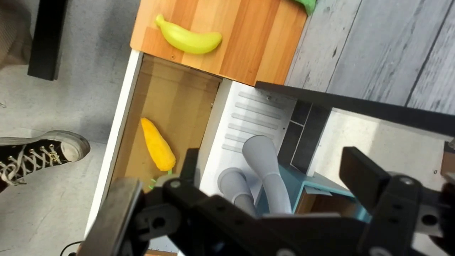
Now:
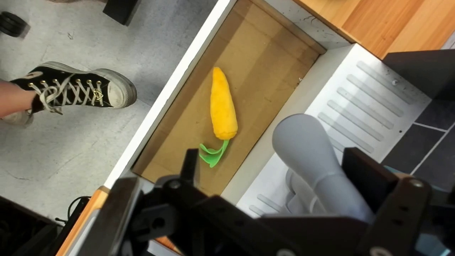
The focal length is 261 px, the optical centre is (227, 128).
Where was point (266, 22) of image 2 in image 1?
[170, 72]
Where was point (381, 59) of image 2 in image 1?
[254, 85]
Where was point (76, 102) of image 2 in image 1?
[36, 169]
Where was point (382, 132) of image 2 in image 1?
[272, 132]
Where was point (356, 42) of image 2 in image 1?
[233, 80]
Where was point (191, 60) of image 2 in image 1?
[119, 127]
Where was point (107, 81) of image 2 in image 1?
[58, 142]
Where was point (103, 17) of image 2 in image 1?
[29, 78]
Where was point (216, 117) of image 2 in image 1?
[155, 156]
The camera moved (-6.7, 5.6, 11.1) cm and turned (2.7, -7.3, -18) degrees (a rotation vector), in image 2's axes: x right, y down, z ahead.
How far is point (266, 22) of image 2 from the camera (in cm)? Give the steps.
Same point in image 1: (170, 72)
Lens distortion: small
With the camera's turn undone = (170, 72) rotated by (-2.7, 7.3, 18) degrees = (221, 76)
Disparity in y = 76 - 22 = 54 px
Pixels from centre = 76 - 128 = -52 px
Depth = (focal length * move down - pixels from centre * move ahead) / disparity = (261 * 5.6 - (-52) * 11.1) / 54 = (1461.6 - (-577.2)) / 54 = 2038.8 / 54 = 37.8 cm
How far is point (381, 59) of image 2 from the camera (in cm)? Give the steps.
Same point in image 1: (254, 85)
Lens distortion: small
With the camera's turn undone = (254, 85) rotated by (-2.7, 7.3, 18) degrees = (298, 112)
Disparity in x = 298 - 381 = -83 px
Pixels from centre = 298 - 227 = 71 px
Depth = (focal length * move right - pixels from centre * move ahead) / disparity = (261 * (-6.7) - 71 * 11.1) / (-83) = (-1748.7 - 788.1) / (-83) = -2536.8 / (-83) = 30.6 cm
